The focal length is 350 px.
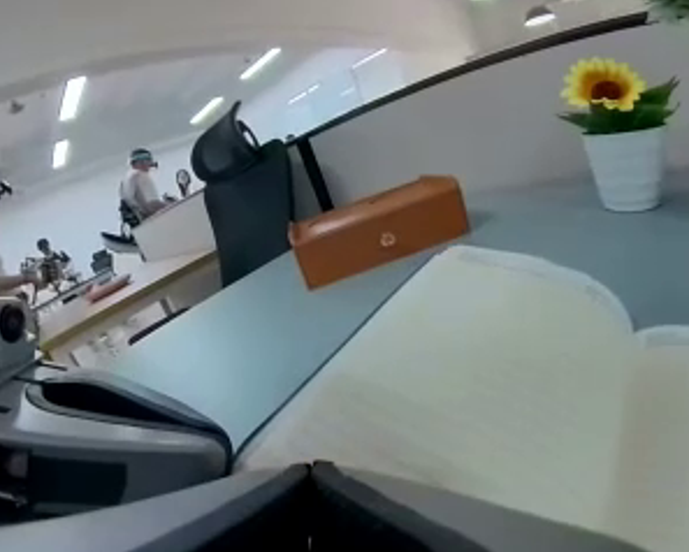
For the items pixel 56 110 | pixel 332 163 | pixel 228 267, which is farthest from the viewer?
pixel 56 110

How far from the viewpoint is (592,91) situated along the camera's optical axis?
345 millimetres

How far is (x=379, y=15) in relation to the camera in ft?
12.251

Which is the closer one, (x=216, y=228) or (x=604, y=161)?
(x=604, y=161)

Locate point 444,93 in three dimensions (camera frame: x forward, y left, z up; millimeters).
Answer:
(643, -199, 358)

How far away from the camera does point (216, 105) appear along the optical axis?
457.3 centimetres

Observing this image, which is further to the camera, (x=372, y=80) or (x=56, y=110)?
(x=372, y=80)

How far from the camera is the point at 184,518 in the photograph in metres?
0.064

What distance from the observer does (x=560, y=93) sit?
0.516 meters

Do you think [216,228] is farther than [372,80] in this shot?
No

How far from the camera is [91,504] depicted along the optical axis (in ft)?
0.291

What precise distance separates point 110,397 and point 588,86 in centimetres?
52.8

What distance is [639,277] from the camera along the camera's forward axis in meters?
0.247

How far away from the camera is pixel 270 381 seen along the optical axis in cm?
29.3

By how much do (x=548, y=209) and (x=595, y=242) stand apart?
0.147 metres

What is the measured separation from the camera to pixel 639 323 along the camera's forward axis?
201 millimetres

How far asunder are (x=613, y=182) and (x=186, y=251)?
5.414 feet

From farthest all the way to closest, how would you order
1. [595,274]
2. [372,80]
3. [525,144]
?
1. [372,80]
2. [525,144]
3. [595,274]

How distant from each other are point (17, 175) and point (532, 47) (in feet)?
17.255

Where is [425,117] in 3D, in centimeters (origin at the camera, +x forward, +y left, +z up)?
(68.8, -17.0, 32.7)

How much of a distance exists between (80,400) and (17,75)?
103.96 inches

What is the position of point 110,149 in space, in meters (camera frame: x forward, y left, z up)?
(3.890, 3.023, 1.695)

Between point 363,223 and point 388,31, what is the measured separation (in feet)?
14.960
